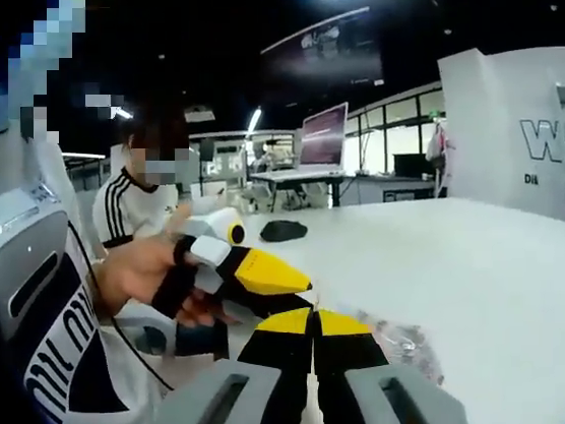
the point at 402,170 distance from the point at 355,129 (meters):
2.29
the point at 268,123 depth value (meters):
5.12
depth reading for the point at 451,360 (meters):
0.10
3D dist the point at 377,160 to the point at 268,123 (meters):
2.80
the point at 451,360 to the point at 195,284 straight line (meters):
0.23
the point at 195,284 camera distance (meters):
0.18
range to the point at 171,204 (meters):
0.70
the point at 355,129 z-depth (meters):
4.91
